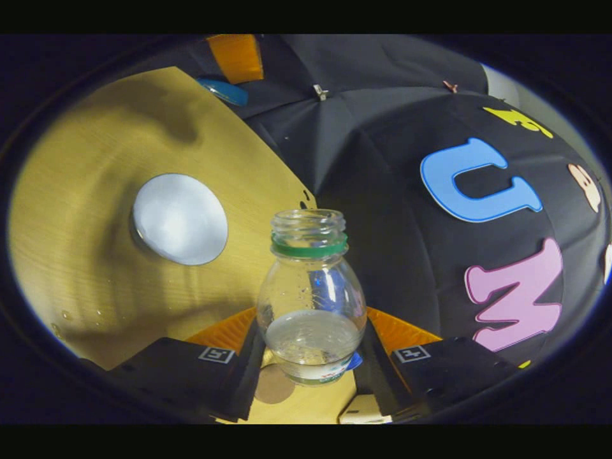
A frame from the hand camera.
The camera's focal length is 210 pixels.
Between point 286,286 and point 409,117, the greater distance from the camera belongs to point 409,117.
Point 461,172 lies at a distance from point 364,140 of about 36 centimetres.
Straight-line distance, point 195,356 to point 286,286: 6 centimetres.
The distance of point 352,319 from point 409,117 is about 81 centimetres.
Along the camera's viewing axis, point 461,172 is 51 centimetres out.
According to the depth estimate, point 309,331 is 9 centimetres from the camera.
